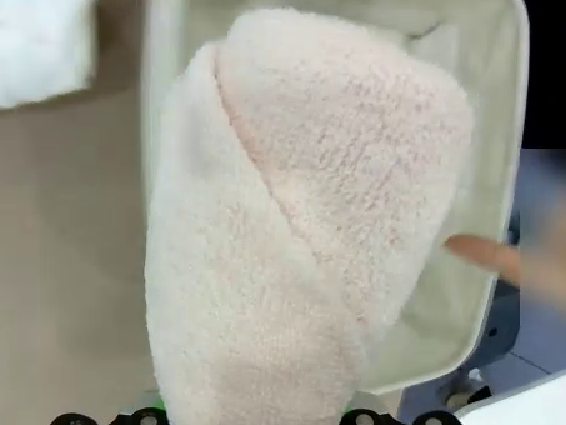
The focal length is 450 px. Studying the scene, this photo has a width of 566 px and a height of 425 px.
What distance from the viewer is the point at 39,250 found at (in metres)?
0.306

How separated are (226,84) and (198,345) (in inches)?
2.15

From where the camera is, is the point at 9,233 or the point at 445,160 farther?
the point at 9,233

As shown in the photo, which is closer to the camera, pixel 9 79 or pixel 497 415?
pixel 9 79

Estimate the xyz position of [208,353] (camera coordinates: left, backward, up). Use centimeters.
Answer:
(1.6, -9.3, -3.0)

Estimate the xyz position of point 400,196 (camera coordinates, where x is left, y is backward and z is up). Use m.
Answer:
(-0.023, -0.085, 0.003)

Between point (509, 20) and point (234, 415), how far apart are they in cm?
27.7

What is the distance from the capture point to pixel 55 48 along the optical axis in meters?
0.209

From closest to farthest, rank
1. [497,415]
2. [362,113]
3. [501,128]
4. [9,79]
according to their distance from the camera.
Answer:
[362,113]
[9,79]
[501,128]
[497,415]

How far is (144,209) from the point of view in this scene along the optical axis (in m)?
0.325

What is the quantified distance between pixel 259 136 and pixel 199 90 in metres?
0.016

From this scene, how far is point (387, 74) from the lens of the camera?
7.8 centimetres

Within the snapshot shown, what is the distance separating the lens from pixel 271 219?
84 mm

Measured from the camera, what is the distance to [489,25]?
259mm

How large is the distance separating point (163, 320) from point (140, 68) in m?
0.240

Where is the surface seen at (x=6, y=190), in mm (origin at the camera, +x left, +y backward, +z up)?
(197, -284, 20)

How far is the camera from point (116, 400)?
14.50 inches

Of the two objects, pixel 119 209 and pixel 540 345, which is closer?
pixel 119 209

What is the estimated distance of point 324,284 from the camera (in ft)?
0.287

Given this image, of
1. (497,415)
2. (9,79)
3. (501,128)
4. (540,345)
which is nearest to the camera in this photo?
(9,79)

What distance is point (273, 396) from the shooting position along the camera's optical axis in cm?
9.3

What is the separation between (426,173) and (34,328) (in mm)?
345
